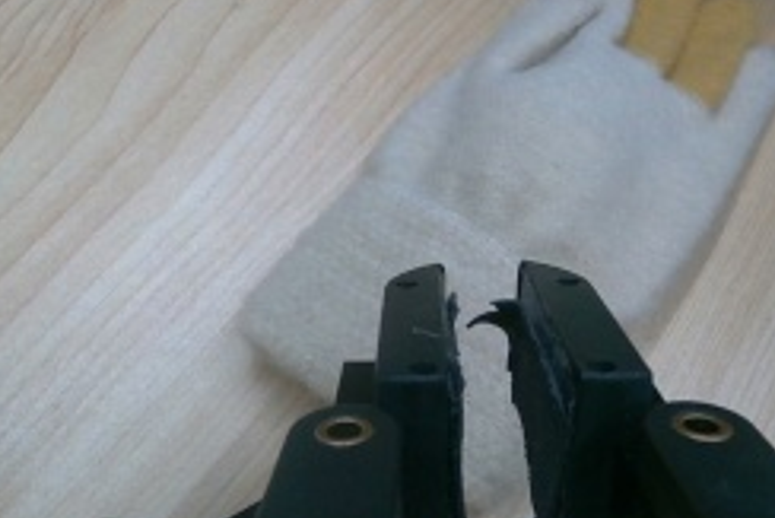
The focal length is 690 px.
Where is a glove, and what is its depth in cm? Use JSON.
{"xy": [563, 163], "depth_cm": 17.3}
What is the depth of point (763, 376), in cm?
18.3
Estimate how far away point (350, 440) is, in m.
0.075
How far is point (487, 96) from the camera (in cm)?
17.8
